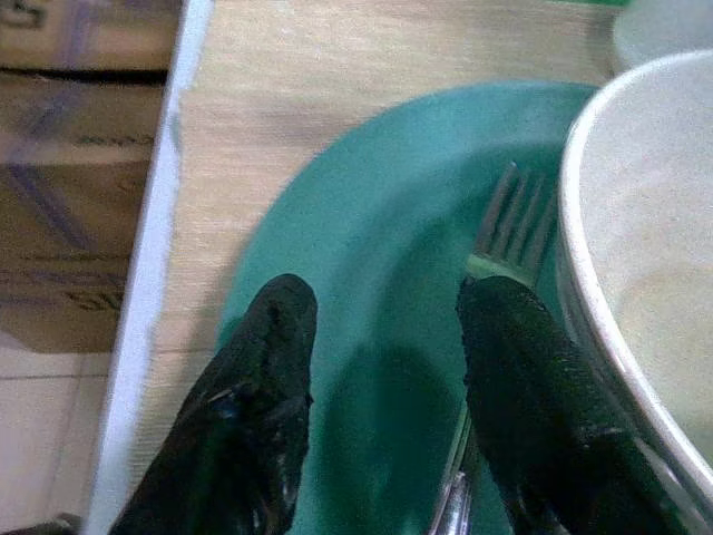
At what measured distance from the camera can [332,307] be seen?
0.134 m

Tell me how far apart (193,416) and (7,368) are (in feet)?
3.254

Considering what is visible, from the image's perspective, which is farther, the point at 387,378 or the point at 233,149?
the point at 233,149

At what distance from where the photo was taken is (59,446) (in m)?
0.762

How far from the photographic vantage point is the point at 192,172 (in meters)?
0.172

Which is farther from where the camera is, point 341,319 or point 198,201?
point 198,201

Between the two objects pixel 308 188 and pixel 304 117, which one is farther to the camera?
pixel 304 117

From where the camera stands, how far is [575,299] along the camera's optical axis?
0.083m

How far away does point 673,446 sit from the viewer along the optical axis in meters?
0.063

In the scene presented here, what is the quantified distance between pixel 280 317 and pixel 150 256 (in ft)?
0.298

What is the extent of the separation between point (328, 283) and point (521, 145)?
0.088 m

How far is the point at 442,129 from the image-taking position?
0.521 feet

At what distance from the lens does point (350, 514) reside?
109 millimetres

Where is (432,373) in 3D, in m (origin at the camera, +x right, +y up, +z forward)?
(0.022, -0.034, 0.133)

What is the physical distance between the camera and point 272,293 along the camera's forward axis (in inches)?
3.37

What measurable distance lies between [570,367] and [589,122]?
65 mm

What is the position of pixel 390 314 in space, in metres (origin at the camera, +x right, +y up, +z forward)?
(0.010, -0.017, 0.141)
